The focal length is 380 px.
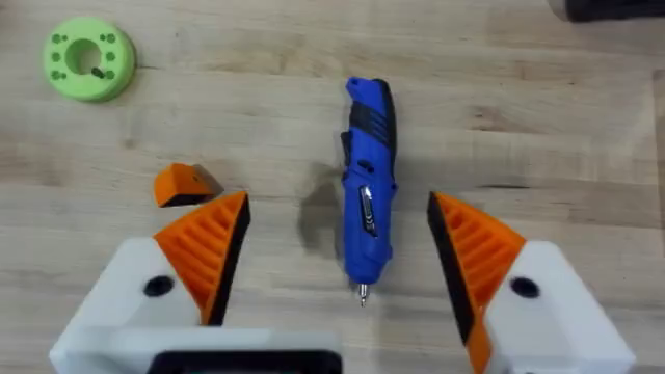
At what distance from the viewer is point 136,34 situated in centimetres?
41.4

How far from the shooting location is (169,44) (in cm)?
41.4

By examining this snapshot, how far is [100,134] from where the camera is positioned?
41.3 centimetres

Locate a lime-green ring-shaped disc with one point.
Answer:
(90,59)

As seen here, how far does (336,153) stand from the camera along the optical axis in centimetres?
41.0

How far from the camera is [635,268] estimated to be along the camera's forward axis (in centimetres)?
40.4

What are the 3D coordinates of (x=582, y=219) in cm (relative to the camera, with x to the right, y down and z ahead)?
(26.2, 4.1, 40.5)

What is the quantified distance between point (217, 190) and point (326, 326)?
0.187m

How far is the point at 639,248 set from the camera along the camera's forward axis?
0.404m

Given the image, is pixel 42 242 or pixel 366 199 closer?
pixel 366 199

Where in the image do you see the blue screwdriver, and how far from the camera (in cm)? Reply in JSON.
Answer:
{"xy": [366, 187], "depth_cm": 36.6}

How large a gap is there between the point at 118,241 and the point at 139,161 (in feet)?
0.293

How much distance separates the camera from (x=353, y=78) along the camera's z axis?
380 mm

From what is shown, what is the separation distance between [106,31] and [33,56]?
97 mm

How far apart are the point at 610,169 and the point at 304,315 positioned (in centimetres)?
36.2

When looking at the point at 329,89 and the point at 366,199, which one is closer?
the point at 366,199

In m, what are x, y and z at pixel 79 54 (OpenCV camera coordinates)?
(-0.276, -0.137, 0.406)

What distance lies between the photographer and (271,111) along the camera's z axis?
411 mm
